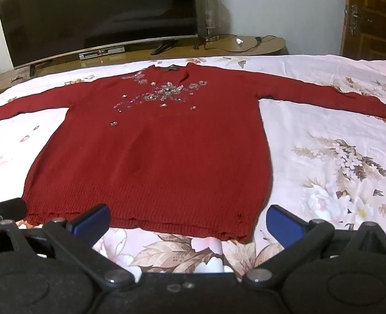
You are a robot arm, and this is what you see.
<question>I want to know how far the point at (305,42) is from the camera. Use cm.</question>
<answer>126.6</answer>
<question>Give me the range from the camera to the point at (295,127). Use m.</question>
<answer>0.416</answer>
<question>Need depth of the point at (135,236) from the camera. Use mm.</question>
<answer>265</answer>
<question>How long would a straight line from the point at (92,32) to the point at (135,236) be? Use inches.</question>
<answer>45.9</answer>
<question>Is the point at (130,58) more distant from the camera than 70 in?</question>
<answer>No.</answer>
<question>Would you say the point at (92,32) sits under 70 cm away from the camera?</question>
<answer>No.</answer>
